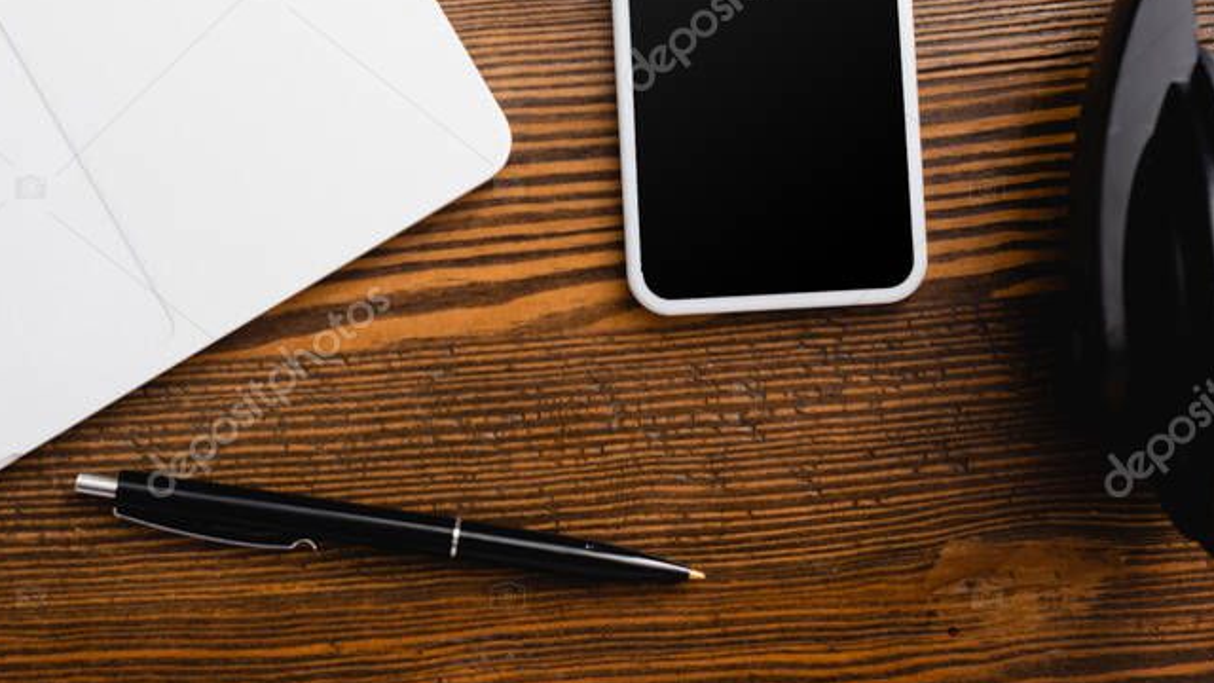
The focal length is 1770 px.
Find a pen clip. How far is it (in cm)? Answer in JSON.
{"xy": [213, 528], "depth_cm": 40.6}
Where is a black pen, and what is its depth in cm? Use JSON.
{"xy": [357, 528], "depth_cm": 40.7}
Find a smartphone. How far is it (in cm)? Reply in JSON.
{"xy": [761, 4], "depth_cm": 40.9}
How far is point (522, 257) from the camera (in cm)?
41.5
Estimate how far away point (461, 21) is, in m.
0.418
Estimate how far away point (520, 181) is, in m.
0.415
